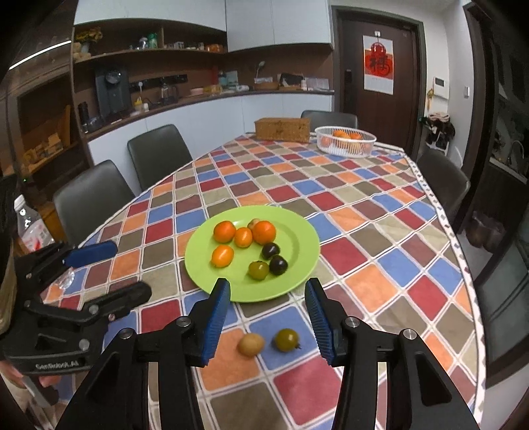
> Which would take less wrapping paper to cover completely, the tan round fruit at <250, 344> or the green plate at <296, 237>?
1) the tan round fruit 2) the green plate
1) the tan round fruit
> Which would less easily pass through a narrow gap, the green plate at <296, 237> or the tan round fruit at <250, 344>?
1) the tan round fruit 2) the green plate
2) the green plate
